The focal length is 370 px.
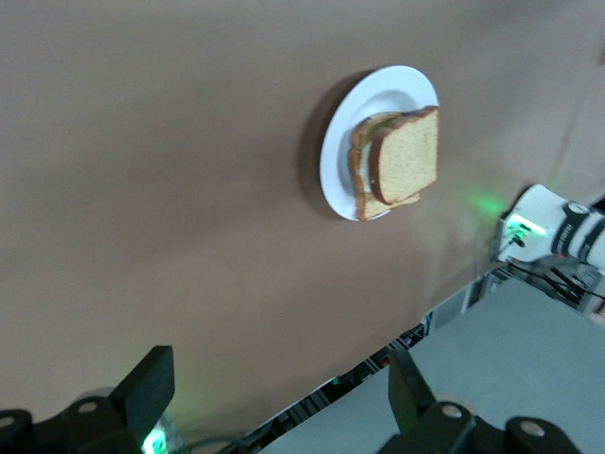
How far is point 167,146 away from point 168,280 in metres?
0.17

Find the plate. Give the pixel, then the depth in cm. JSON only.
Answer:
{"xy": [336, 170], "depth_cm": 48.4}

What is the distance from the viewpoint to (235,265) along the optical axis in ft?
1.64

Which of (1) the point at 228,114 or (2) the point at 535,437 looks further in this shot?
(1) the point at 228,114

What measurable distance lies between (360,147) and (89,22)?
326mm

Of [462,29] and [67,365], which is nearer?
[67,365]

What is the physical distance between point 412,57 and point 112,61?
38.3 cm

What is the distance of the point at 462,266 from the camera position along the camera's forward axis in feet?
2.95

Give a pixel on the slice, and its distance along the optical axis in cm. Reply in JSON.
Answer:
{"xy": [407, 150], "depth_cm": 48.7}

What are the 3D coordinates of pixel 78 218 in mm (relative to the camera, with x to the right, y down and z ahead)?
(-225, -13, 361)

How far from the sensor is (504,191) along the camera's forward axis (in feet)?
2.77

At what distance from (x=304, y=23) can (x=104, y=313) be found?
0.40 metres

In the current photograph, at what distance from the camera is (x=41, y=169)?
0.33m

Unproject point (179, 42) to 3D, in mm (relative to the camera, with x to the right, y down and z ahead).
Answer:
(-119, -177, 341)

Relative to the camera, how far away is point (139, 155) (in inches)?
14.45

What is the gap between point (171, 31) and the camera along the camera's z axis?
33.4cm

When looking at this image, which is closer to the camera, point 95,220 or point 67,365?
point 95,220

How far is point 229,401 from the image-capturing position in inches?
24.66

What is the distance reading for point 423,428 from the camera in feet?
0.32
